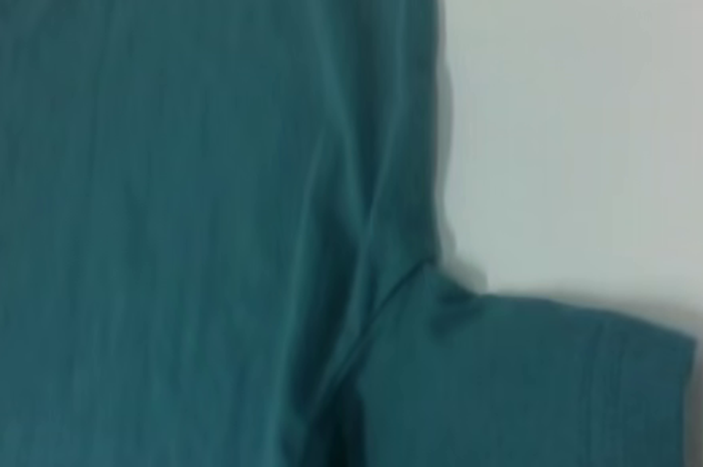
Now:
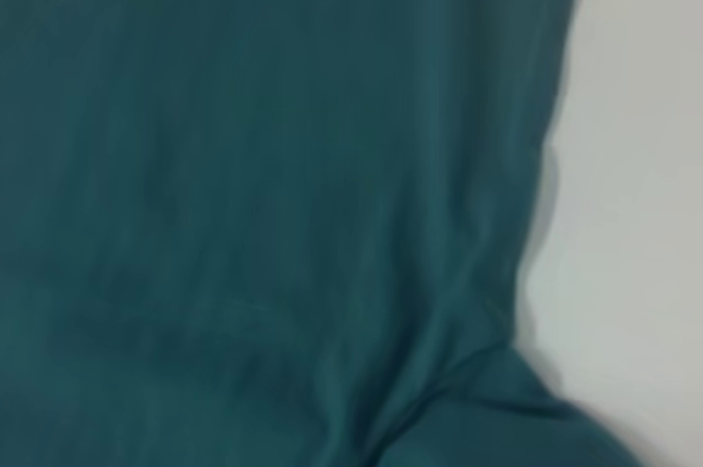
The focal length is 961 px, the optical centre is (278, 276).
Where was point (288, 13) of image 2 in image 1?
[191, 64]
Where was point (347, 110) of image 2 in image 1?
[252, 121]
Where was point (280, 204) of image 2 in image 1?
[216, 224]
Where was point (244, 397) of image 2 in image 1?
[220, 406]
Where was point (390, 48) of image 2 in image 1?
[274, 54]
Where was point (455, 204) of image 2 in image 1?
[352, 158]
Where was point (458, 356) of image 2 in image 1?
[385, 291]
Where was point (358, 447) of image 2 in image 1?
[319, 409]
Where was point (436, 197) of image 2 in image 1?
[336, 160]
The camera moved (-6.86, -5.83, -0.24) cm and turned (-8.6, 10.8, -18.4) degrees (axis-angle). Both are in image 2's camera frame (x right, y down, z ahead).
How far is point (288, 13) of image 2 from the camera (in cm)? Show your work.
In image 1: (191, 64)
Lens distortion: small
Without the rotation = (191, 64) rotated by (8.6, -10.8, 18.4) degrees = (100, -149)
Disparity in x = 100 - 288 = -188 px
Pixels from centre = 100 - 278 = -178 px
Depth = (focal length * move right - pixels from centre * move ahead) / disparity = (961 * (-6.86) - (-178) * (-0.24)) / (-188) = (-6592.46 - 42.72) / (-188) = -6635.18 / (-188) = 35.3 cm
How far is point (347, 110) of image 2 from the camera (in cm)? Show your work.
In image 1: (252, 121)
Lens distortion: small
Without the rotation = (252, 121) rotated by (8.6, -10.8, 18.4) degrees = (144, -64)
Disparity in x = 144 - 347 = -203 px
Pixels from centre = 144 - 278 = -134 px
Depth = (focal length * move right - pixels from centre * move ahead) / disparity = (961 * (-6.86) - (-134) * (-0.24)) / (-203) = (-6592.46 - 32.16) / (-203) = -6624.62 / (-203) = 32.6 cm
